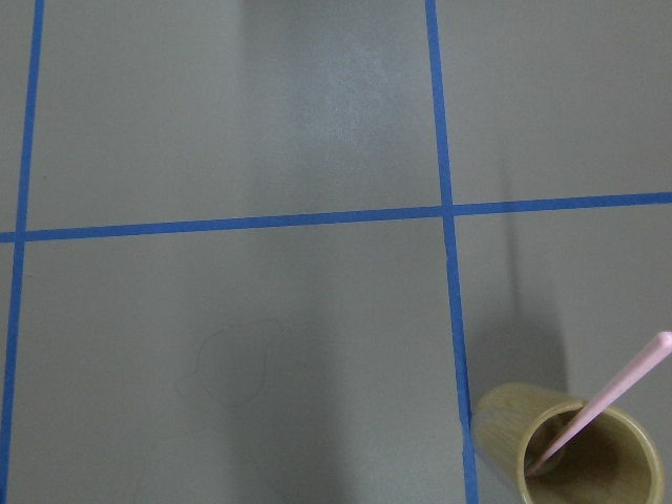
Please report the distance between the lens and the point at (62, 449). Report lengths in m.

0.421

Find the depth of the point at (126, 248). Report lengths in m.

0.449

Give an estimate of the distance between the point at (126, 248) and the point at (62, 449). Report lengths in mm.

183

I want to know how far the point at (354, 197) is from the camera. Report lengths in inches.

17.5

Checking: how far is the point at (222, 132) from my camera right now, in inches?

18.2

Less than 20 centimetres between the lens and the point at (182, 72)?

no

